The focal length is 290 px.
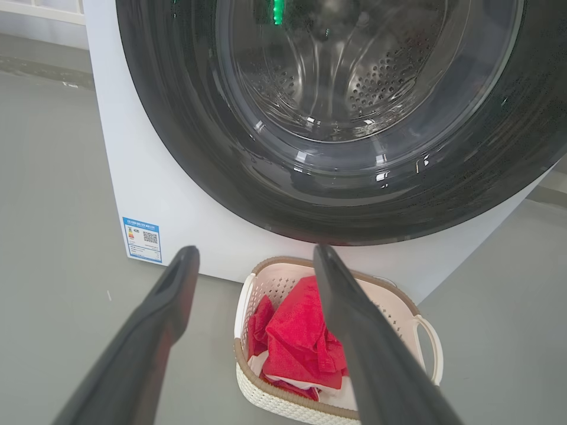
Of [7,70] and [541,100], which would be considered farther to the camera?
[7,70]

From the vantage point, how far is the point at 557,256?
965mm

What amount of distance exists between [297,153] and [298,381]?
1.026 ft

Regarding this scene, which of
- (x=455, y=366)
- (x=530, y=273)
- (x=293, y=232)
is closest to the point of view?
(x=293, y=232)

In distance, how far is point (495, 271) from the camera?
836 millimetres

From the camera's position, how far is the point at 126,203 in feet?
1.54

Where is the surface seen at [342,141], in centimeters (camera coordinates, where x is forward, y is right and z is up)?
(39.5, 8.0, 9.6)

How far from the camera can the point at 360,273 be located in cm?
51.6

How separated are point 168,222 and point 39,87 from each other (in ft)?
3.17

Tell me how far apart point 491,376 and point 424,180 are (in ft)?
1.59

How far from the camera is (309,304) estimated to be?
0.44 meters

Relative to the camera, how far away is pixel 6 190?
625mm

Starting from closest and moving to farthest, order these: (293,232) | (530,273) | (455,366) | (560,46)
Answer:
(560,46) < (293,232) < (455,366) < (530,273)

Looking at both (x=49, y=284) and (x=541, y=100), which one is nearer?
(x=541, y=100)

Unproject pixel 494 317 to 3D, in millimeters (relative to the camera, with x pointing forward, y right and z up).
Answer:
(706, 491, -246)

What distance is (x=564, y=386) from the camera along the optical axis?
2.002 ft

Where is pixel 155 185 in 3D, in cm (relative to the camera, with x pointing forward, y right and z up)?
(43.7, -20.1, 4.2)

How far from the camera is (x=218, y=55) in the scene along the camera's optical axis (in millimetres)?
319

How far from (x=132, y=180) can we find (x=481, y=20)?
47.9cm

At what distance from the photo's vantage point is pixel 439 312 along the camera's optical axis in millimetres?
680

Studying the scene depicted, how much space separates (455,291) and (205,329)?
0.60 meters

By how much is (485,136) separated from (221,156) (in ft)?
0.98

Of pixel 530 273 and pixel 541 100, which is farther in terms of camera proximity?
pixel 530 273
